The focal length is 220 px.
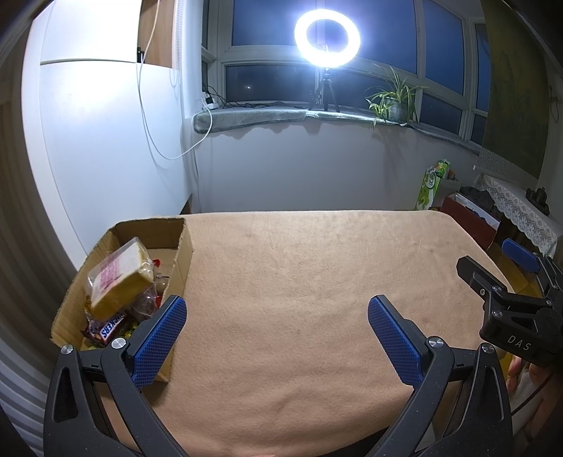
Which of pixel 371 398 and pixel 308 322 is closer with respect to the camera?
pixel 371 398

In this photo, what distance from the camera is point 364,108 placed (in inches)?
53.16

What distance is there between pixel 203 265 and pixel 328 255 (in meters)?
0.214

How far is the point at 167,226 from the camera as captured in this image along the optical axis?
0.341 m

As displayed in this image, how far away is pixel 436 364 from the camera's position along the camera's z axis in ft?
0.159

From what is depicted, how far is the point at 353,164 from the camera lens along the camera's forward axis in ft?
2.756

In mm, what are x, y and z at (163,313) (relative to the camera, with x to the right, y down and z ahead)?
(-53, 37, 85)

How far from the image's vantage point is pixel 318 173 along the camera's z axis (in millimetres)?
854

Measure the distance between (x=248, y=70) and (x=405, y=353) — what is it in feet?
5.406

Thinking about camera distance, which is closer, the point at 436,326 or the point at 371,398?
the point at 371,398

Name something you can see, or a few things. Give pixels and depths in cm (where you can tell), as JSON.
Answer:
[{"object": "white cable", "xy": [143, 115]}, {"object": "wrapped sponge cake", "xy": [120, 278], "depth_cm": 20.5}, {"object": "open cardboard box", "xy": [183, 260], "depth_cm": 30.0}]

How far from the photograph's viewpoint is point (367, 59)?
3.624 feet

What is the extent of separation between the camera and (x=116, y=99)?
28.7 cm

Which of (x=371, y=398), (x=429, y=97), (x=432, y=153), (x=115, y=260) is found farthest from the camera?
(x=429, y=97)

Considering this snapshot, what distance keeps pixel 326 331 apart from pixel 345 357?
0.043 meters

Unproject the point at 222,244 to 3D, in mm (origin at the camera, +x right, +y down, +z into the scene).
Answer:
(-99, 18, 385)

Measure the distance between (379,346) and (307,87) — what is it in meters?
1.595

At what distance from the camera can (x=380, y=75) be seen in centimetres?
117.9
